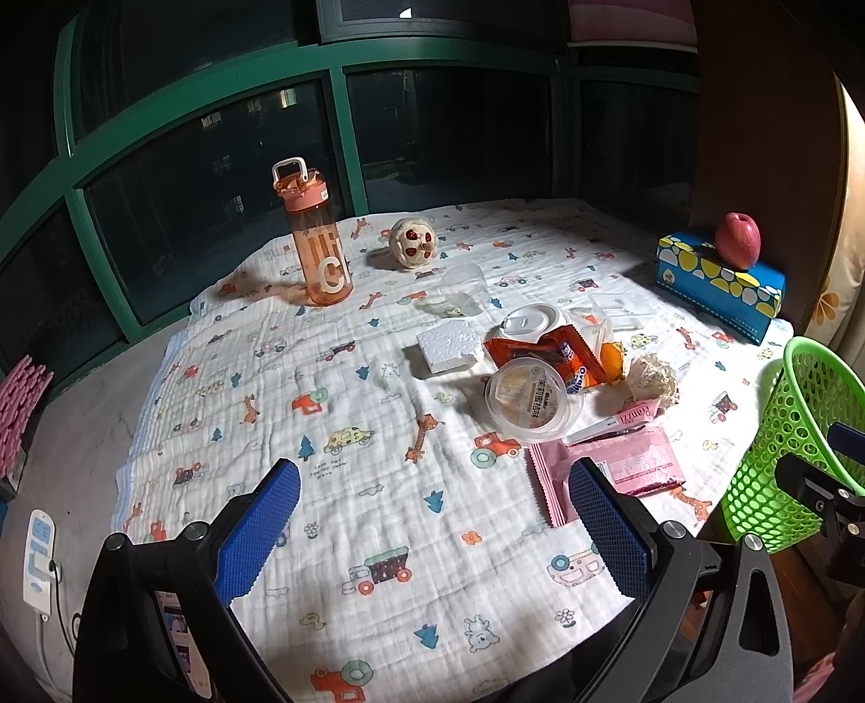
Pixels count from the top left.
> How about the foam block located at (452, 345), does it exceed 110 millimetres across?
no
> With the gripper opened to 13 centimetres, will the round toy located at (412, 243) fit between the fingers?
yes
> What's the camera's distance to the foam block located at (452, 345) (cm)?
35.9 centimetres
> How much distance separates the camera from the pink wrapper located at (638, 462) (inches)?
8.8 inches
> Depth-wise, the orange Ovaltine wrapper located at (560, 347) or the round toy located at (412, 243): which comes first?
the orange Ovaltine wrapper
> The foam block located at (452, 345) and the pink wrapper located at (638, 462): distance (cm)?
22.2 centimetres
